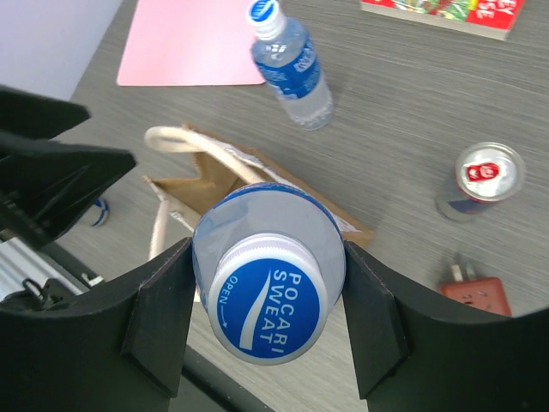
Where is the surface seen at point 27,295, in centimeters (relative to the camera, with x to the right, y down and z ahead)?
(-35.1, 12.7, 47.0)

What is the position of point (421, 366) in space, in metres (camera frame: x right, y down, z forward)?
(0.029, 0.032, 0.066)

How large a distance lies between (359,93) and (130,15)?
1.607 feet

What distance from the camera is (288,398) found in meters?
0.426

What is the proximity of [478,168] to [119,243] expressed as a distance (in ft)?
1.703

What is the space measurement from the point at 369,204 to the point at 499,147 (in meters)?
0.178

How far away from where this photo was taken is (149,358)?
0.089 m

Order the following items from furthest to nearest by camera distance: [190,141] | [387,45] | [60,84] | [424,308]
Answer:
[60,84], [387,45], [190,141], [424,308]

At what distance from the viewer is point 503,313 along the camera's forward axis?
322 millimetres

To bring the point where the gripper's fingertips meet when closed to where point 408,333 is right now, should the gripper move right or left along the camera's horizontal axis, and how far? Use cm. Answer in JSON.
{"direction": "right", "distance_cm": 3.2}

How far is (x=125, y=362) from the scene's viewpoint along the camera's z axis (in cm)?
7.5

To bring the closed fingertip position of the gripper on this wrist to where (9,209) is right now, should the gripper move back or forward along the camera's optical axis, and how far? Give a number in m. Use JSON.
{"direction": "forward", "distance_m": 0.027}

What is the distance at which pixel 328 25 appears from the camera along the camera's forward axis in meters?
0.508

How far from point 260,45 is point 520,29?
34.1 centimetres

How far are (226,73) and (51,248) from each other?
0.451 meters

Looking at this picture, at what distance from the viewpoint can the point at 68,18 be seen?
61.3 cm

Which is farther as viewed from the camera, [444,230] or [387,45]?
[387,45]

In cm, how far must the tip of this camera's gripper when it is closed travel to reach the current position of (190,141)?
16.5

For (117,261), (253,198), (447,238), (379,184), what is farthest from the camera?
(117,261)

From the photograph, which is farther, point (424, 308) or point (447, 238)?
point (447, 238)

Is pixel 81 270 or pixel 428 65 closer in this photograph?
pixel 428 65

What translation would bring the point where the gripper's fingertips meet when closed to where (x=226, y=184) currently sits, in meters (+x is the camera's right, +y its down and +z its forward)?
(-0.056, -0.044, 0.253)

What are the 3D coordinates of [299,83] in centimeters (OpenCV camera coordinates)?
(2.6, -13.3, 36.6)

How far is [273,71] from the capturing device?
0.343m

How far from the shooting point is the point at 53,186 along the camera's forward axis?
203 mm

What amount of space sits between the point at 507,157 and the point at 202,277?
0.912 feet

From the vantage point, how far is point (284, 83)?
1.181ft
